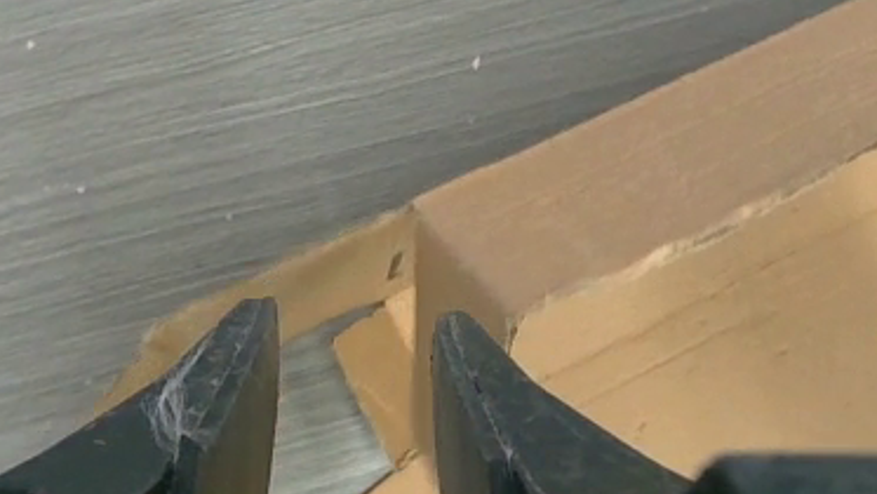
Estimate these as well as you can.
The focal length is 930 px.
Q1. Sideways adjustment for the box at (824, 245) (inches)? Roughly is fine. Reply in plain English.
A1. 8 in right.

Q2. Would the gripper still be short of the box at (824, 245) after advancing 10 in in the direction it points?
A2. no

